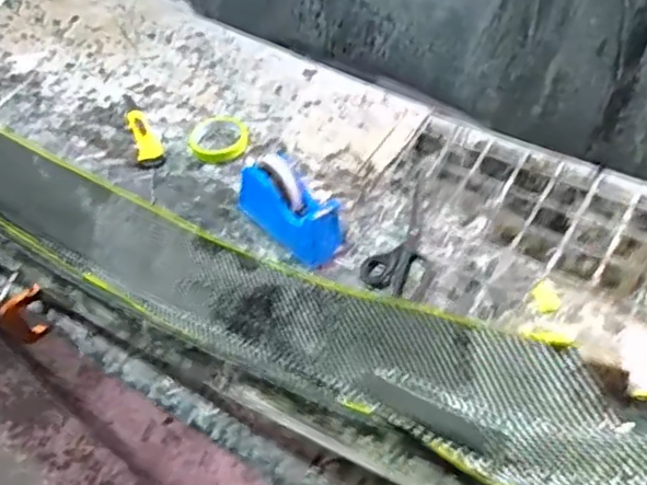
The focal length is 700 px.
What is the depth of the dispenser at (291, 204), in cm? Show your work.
Edges: (243, 169), (339, 250)
Physical span parallel to the image plane ≈ 17.3 cm
Span in the image = √((339 - 243)² + (250 - 169)²) = 126 px
Distance from the camera = focal length × physical span / span in the image = 700 × 17.3 / 126 = 96.1 cm
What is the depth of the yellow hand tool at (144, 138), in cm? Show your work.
Edges: (137, 108), (154, 167)
Physical span parallel to the image plane ≈ 10.2 cm
Span in the image = √((154 - 137)² + (167 - 108)²) = 61 px
Distance from the camera = focal length × physical span / span in the image = 700 × 10.2 / 61 = 117.0 cm
